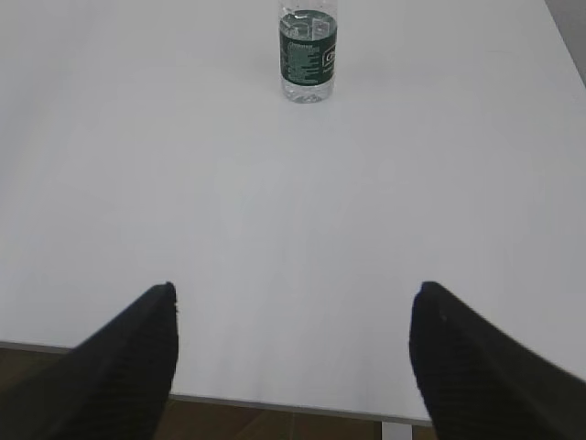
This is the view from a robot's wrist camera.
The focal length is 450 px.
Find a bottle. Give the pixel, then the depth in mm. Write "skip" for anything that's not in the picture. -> (309, 50), 451 millimetres
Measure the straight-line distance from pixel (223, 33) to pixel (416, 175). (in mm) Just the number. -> 325
